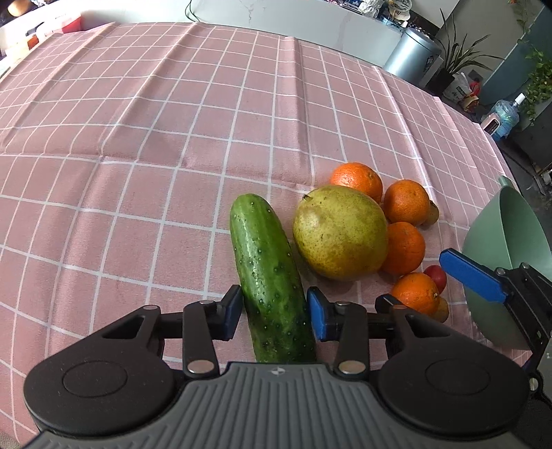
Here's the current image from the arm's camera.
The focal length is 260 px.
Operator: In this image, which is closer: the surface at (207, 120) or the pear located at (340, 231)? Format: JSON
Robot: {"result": "pear located at (340, 231)"}
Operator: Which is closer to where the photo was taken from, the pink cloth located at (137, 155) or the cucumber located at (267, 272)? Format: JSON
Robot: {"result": "cucumber"}
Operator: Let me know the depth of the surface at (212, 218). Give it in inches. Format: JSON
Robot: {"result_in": 7.5}
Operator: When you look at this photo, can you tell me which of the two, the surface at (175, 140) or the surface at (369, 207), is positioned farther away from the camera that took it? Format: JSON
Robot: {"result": "surface at (175, 140)"}
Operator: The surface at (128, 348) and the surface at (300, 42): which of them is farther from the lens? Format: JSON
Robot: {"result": "surface at (300, 42)"}
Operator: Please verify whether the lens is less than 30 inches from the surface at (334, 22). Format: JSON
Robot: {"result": false}
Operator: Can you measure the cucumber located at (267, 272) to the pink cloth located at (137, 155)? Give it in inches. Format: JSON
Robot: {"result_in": 6.2}
